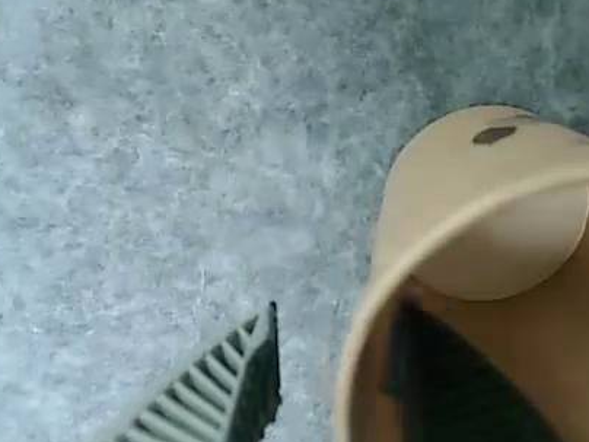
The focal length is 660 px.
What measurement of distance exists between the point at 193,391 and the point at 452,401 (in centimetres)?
4.0

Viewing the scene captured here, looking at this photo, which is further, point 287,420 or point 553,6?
point 287,420

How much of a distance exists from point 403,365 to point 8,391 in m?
0.132

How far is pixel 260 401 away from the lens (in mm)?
113

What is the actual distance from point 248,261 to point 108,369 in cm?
5.4

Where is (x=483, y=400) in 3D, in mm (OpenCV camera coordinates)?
(29, 27, 99)

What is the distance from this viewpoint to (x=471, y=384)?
0.104 meters

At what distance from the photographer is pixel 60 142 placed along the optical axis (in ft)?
0.531

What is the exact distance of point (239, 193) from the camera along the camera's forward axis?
167mm

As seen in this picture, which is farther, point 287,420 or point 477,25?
point 287,420

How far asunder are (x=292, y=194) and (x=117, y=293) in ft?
0.182

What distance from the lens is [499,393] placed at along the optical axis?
10.1cm

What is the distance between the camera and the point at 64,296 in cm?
18.1

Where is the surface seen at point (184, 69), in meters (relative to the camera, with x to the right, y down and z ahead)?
(-0.025, -0.034, 0.153)

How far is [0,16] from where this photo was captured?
0.149 m

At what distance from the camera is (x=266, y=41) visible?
150mm

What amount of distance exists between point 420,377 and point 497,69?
0.079 metres

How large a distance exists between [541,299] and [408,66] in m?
0.071

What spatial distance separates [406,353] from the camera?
0.373 feet

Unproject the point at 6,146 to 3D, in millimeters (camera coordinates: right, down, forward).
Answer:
(-68, -17, 162)
